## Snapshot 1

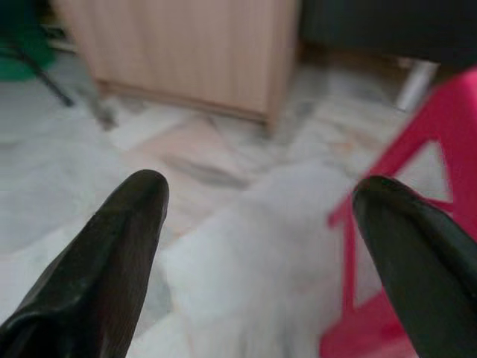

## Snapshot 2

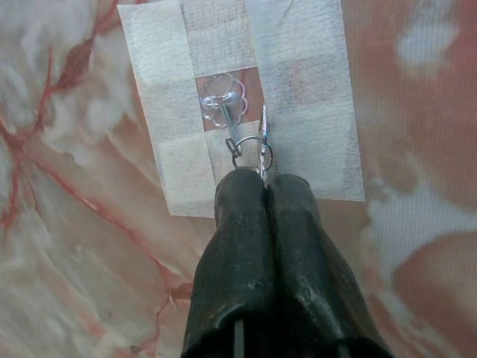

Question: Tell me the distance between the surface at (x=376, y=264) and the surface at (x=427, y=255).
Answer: 2.0 cm.

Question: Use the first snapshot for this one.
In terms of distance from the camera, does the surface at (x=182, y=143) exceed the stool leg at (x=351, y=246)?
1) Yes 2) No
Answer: 1

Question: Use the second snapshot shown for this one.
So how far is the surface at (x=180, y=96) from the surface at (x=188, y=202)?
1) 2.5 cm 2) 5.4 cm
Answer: 2

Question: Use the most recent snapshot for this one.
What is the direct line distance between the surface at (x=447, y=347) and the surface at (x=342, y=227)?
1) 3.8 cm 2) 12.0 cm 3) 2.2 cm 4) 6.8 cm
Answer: 4

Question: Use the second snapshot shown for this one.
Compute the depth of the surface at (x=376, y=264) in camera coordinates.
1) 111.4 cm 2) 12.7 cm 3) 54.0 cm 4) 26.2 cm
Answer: 2

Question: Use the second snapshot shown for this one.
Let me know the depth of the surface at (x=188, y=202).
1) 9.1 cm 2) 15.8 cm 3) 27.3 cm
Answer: 2

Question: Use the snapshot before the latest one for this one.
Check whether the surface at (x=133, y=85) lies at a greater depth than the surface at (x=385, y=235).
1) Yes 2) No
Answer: 1

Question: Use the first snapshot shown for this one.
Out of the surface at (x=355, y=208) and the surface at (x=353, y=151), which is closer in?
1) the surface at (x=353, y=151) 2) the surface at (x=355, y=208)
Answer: 2

